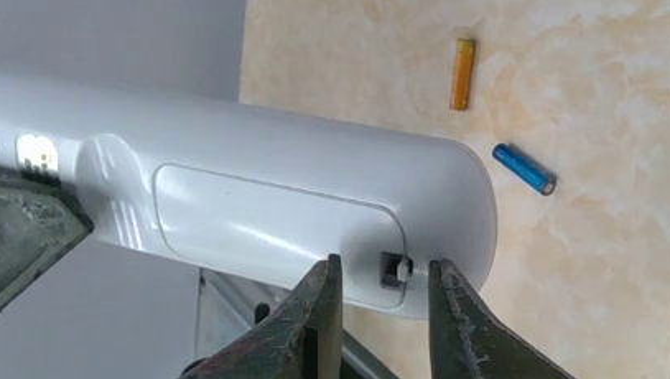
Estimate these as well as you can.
| distance camera to the point at (99,369) | 79.8 cm |
| lens-to-point at (74,206) distance | 17.5 cm |
| Distance (the point at (74,206), the point at (376,267)) | 7.5 cm |
| est. distance the point at (656,55) to the point at (99,369) | 67.6 cm |
| the point at (288,9) vs the point at (483,373) nearer camera | The point at (483,373) |
| range to the point at (46,305) | 74.6 cm |
| depth of the point at (656,55) | 31.7 cm |
| distance between the point at (46,305) and the point at (483,373) | 73.2 cm |
